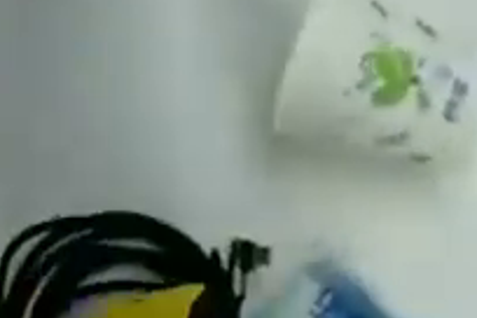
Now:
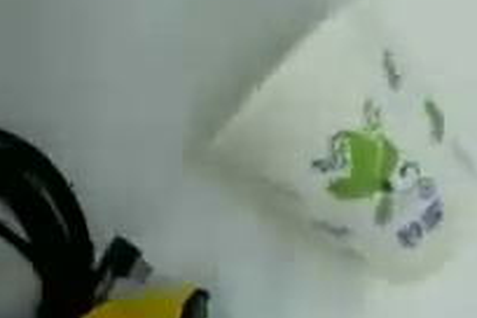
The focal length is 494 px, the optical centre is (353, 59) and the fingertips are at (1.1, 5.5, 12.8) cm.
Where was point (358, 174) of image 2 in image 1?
[389, 80]
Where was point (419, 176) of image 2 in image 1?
[435, 65]
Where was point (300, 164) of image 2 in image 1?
[343, 98]
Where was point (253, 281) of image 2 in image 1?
[355, 223]
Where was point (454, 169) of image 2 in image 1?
[459, 60]
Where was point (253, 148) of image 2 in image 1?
[301, 105]
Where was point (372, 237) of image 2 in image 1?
[424, 127]
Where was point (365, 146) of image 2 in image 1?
[385, 57]
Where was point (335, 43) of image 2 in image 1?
[330, 10]
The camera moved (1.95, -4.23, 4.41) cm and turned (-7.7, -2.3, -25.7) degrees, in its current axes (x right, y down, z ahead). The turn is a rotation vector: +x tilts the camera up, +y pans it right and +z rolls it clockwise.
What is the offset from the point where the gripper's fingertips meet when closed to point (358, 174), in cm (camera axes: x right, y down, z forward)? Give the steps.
Same point in image 1: (389, 80)
Lens distortion: small
With the camera's turn undone = (389, 80) rotated by (7.7, 2.3, 25.7) degrees = (410, 34)
Disparity in y = 34 - 174 = -140 px
Pixels from centre = 34 - 59 = -25 px
Depth = (focal length * move down - pixels from centre * move ahead) / disparity = (494 * (-4.23) - (-25) * 4.41) / (-140) = (-2089.62 - (-110.25)) / (-140) = -1979.37 / (-140) = 14.1 cm
Right of the camera = (x - centre x) * depth / focal length = (358 - 353) * 14.1 / 494 = 0.1 cm
Down from the camera = (y - centre y) * depth / focal length = (174 - 59) * 14.1 / 494 = 3.3 cm
From the fingertips = (right, down, depth) - fingertips = (0.1, 3.3, 14.1) - (1.1, 5.5, 12.8) = (-1.0, -2.2, 1.3) cm
Between the fingers? no
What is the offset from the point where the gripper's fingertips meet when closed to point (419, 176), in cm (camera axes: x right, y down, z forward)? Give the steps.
Same point in image 1: (435, 65)
Lens distortion: small
With the camera's turn undone = (435, 65) rotated by (7.7, 2.3, 25.7) degrees = (459, 40)
Disparity in y = 40 - 176 = -136 px
Pixels from centre = 40 - 59 = -19 px
Depth = (focal length * move down - pixels from centre * move ahead) / disparity = (494 * (-4.23) - (-19) * 4.41) / (-136) = (-2089.62 - (-83.79)) / (-136) = -2005.83 / (-136) = 14.7 cm
Right of the camera = (x - centre x) * depth / focal length = (419 - 353) * 14.7 / 494 = 2.0 cm
Down from the camera = (y - centre y) * depth / focal length = (176 - 59) * 14.7 / 494 = 3.5 cm
From the fingertips = (right, down, depth) - fingertips = (2.0, 3.5, 14.7) - (1.1, 5.5, 12.8) = (0.9, -2.0, 1.9) cm
Between the fingers? no
